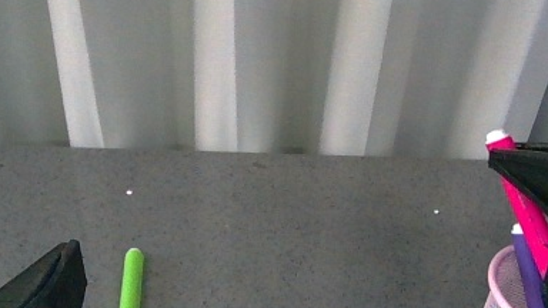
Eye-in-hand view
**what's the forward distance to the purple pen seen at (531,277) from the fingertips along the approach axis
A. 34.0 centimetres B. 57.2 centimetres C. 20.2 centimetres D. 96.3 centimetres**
C

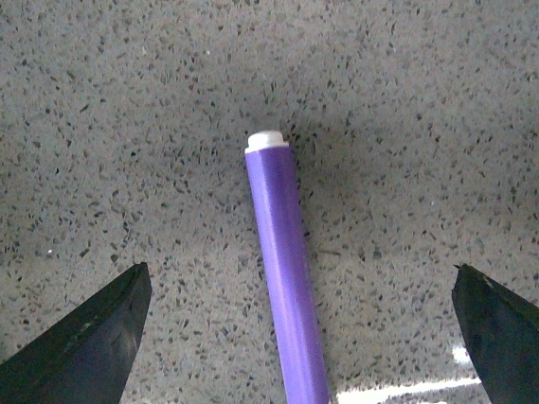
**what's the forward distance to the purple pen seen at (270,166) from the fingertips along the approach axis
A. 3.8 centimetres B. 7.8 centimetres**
A

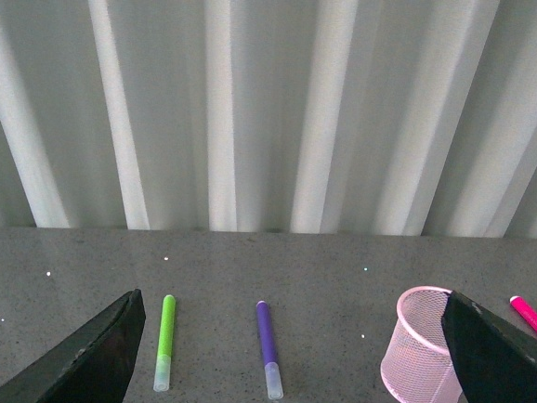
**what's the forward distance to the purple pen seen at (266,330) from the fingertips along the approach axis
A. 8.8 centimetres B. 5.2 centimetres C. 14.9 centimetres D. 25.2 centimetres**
D

